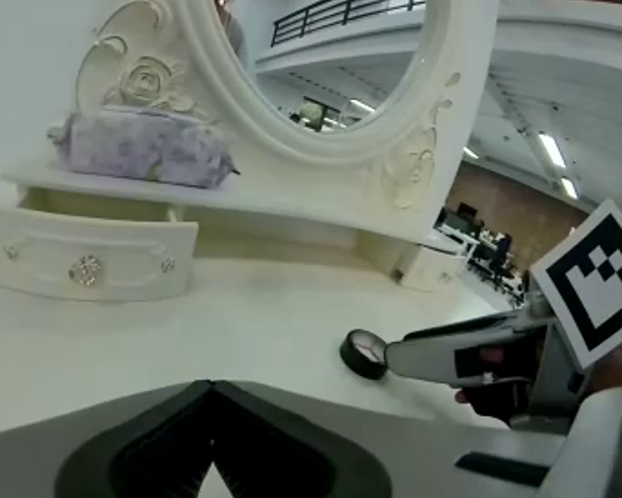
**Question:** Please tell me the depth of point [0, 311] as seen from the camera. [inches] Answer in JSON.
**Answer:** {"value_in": 4.5}

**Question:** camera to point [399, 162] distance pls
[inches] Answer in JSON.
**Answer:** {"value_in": 21.3}

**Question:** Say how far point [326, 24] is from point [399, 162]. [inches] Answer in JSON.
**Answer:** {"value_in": 220.6}

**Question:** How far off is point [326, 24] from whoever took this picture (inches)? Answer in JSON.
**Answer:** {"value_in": 176.7}

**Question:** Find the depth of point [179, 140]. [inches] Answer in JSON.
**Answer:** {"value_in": 8.7}

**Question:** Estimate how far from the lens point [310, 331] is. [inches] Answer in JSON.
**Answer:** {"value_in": 10.9}

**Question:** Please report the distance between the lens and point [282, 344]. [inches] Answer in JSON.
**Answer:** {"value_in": 9.5}

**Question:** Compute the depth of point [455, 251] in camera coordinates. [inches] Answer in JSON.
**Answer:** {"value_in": 21.1}

